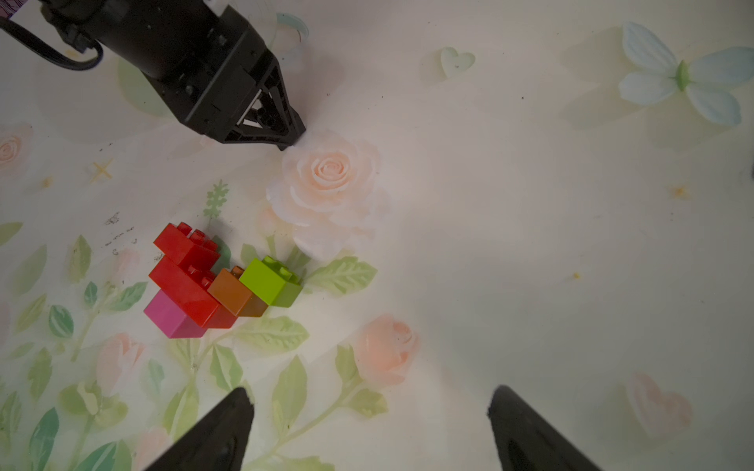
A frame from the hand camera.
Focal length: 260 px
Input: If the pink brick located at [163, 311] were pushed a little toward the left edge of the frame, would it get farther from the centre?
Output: yes
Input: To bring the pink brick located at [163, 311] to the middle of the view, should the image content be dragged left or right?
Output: right
